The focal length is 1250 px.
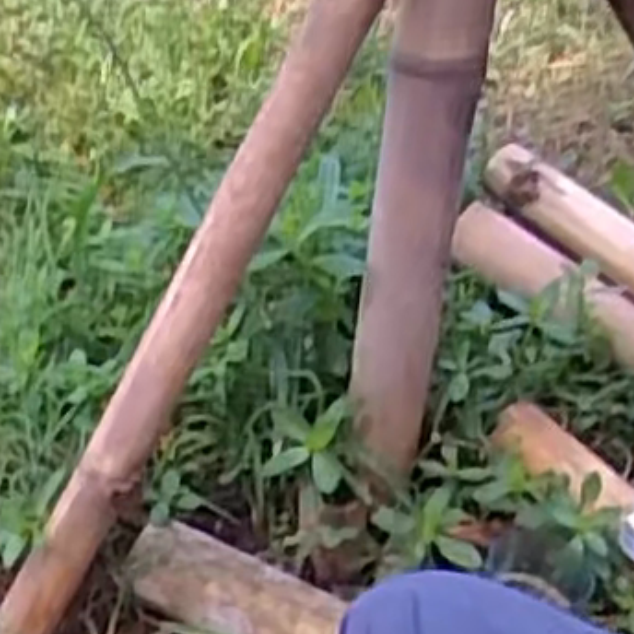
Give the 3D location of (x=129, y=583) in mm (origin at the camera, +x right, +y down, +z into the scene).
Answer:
(-130, 185, 855)

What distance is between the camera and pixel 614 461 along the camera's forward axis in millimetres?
997

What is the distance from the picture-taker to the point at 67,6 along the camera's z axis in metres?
1.407

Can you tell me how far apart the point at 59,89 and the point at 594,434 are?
60.4 cm

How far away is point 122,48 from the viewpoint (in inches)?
51.41

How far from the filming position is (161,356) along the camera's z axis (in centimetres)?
75.7

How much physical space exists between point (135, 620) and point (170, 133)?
20.82 inches

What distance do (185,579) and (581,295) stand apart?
1.194 ft

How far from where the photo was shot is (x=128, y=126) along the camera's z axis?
1.199 meters

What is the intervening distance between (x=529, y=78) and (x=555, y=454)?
1.862 feet

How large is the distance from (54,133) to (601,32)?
0.657 metres

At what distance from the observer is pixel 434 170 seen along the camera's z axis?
2.662 ft

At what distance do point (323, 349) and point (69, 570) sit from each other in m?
0.278

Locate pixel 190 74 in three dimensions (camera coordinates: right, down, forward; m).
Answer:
(-0.127, -0.239, 1.258)

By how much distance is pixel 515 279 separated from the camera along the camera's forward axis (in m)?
1.060

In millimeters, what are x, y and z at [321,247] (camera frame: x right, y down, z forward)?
(2, -47, 875)

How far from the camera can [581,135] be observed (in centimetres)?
131.5

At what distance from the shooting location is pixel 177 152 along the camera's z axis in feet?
3.990
